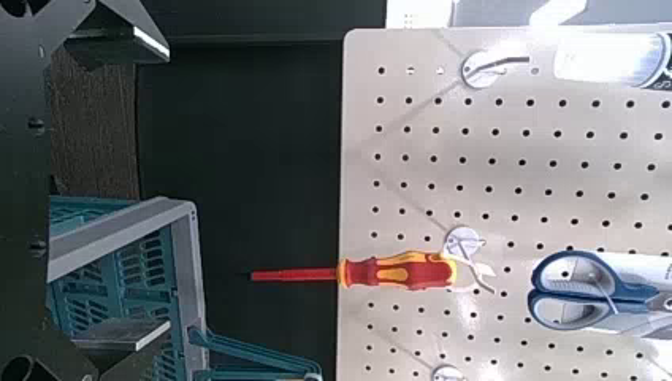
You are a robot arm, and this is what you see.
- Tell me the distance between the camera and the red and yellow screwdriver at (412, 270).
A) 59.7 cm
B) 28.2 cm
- B
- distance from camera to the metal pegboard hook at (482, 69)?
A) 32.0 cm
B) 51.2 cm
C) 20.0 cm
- A
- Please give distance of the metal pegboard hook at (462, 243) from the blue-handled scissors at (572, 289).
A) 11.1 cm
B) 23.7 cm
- A
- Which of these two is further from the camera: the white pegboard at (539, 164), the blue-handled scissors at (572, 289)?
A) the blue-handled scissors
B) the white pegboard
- B
